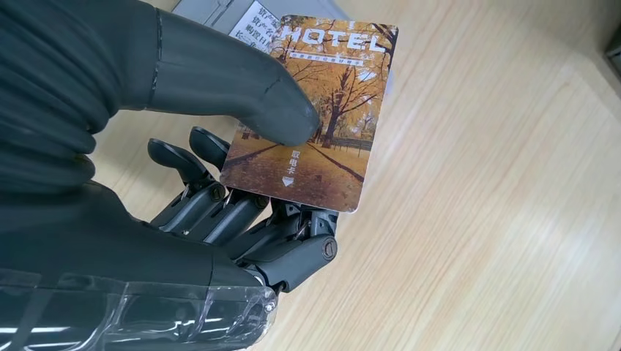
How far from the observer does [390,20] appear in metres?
0.234

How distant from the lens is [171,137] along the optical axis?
21.6 cm

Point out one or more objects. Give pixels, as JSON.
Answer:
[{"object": "reader", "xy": [220, 12]}, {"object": "card", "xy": [344, 121]}]
